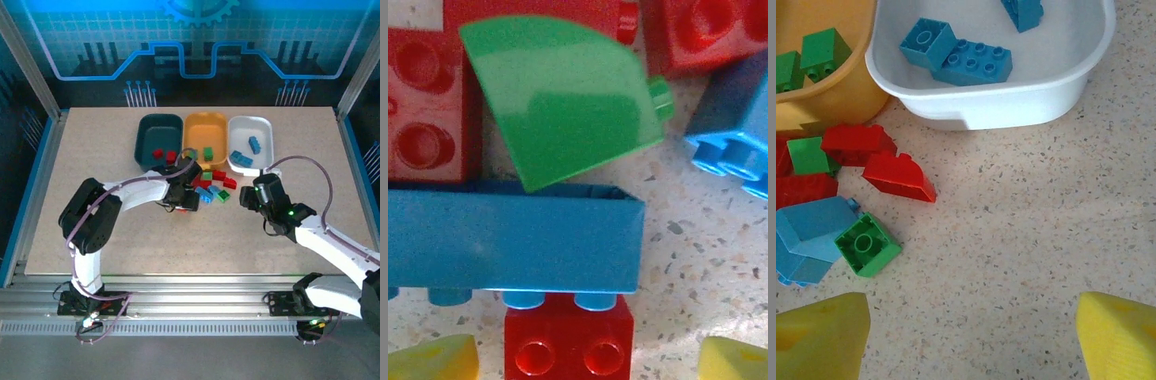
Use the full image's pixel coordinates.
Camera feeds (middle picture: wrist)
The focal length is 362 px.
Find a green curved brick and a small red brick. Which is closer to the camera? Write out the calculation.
Green curved brick: at (560, 92), depth: about 6.5 cm
Small red brick: at (568, 366), depth: about 8.6 cm
Compare the depths: 6.5 < 8.6
Closer: green curved brick
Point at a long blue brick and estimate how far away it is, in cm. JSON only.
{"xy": [476, 236], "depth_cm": 6.9}
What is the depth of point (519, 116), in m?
0.066
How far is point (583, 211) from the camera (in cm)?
6.9
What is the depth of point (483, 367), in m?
0.108
